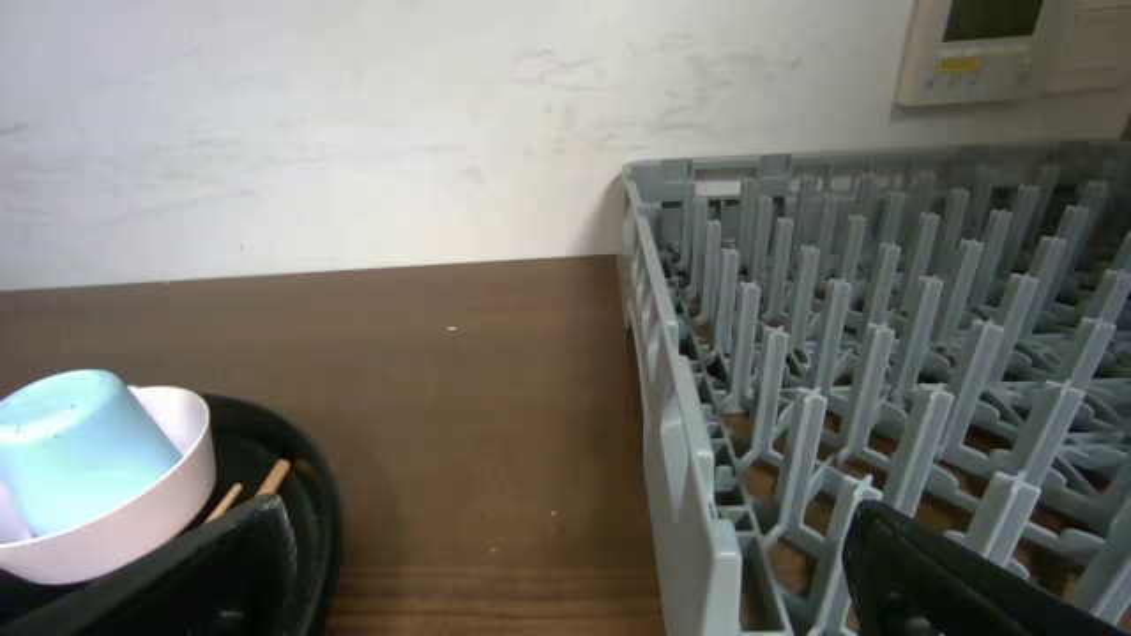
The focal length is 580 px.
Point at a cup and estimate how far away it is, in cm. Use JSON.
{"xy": [89, 451], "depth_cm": 28.4}
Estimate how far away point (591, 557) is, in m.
0.294
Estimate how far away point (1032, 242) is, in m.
0.552
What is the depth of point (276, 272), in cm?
65.1
